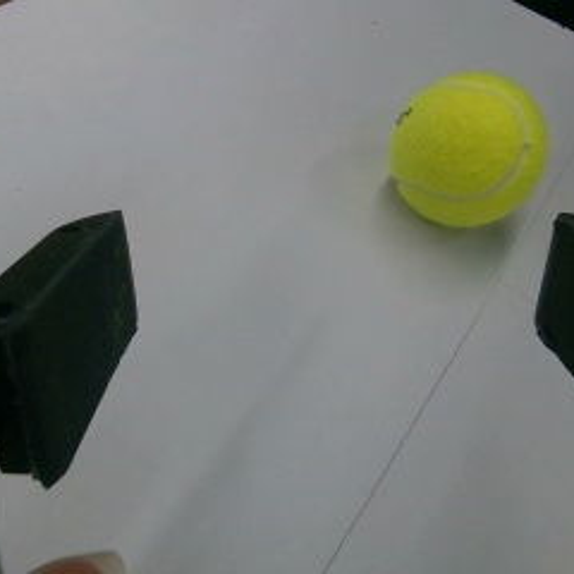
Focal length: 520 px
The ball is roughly 2.5 inches across.
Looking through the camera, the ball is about 7.9 inches away.
